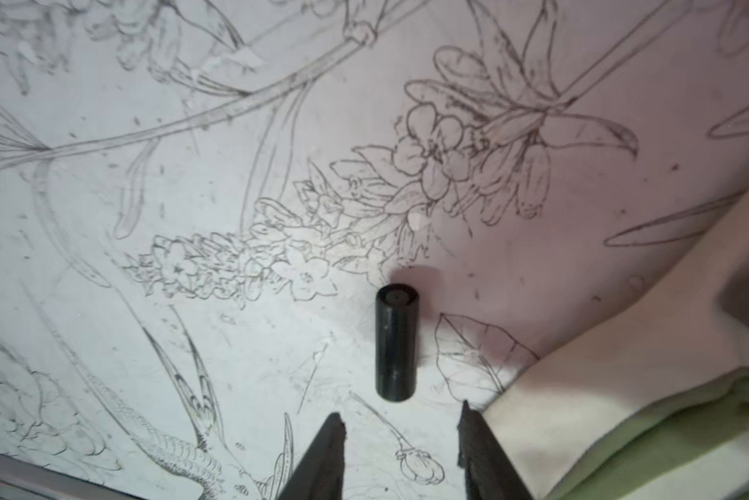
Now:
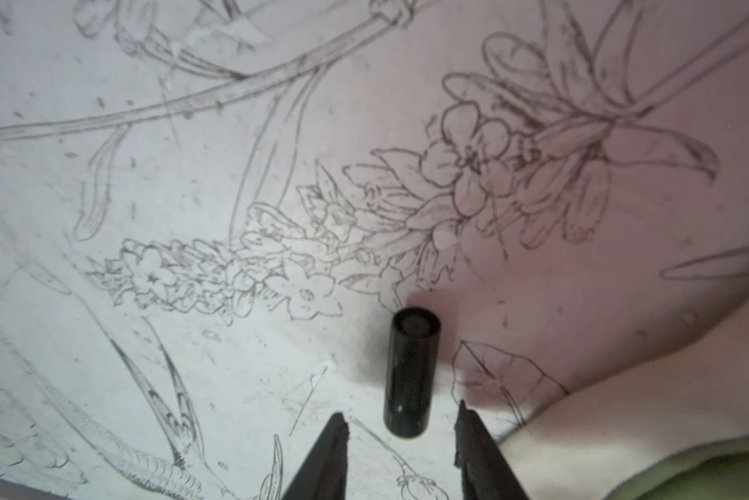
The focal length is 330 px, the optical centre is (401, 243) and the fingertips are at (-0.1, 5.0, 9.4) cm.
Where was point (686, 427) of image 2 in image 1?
[646, 382]
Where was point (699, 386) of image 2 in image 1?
[649, 342]
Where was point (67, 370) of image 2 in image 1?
[106, 358]
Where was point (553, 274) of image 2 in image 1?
[512, 247]
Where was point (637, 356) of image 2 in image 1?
[593, 319]
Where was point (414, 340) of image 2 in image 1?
[395, 309]
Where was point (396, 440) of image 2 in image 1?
[390, 410]
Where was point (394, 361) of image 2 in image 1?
[381, 332]
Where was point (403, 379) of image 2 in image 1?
[389, 348]
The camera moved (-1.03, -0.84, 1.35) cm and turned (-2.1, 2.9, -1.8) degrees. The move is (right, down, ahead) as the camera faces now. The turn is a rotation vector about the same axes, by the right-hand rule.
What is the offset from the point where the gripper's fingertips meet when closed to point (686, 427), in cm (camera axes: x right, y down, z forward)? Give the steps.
Same point in image 1: (646, 382)
Lens distortion: small
Without the rotation = (646, 382) rotated by (2.1, -2.9, 1.8) degrees = (614, 370)
Shift in x = 614 - 686 = -72 px
Pixels from centre = 614 - 401 = 213 px
Depth = (focal length × move right - pixels from centre × move ahead) / shift = (330 × (-1.03) - 213 × 1.35) / (-72) = (-339.9 - 287.55) / (-72) = -627.45 / (-72) = 8.7 cm
Right of the camera ≈ 7.6 cm
Down from the camera ≈ 4.5 cm
From the fingertips = (right, down, depth) - fingertips = (7.6, 4.5, 8.7) - (-0.1, 5.0, 9.4) = (7.7, -0.5, -0.7) cm
Would the fingertips close on that exact spot? no
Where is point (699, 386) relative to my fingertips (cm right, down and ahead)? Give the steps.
Same point in image 1: (649, 342)
Lens distortion: small
Without the rotation = (649, 342) rotated by (2.1, -2.9, 1.8) degrees = (619, 333)
Shift in x = 619 - 699 = -80 px
Pixels from centre = 619 - 401 = 218 px
Depth = (focal length × move right - pixels from centre × move ahead) / shift = (330 × (-1.03) - 218 × 1.35) / (-80) = (-339.9 - 294.3) / (-80) = -634.2 / (-80) = 7.9 cm
Right of the camera ≈ 7.2 cm
Down from the camera ≈ 3.2 cm
From the fingertips = (right, down, depth) - fingertips = (7.2, 3.2, 7.9) - (-0.1, 5.0, 9.4) = (7.3, -1.8, -1.5) cm
Would the fingertips close on that exact spot? no
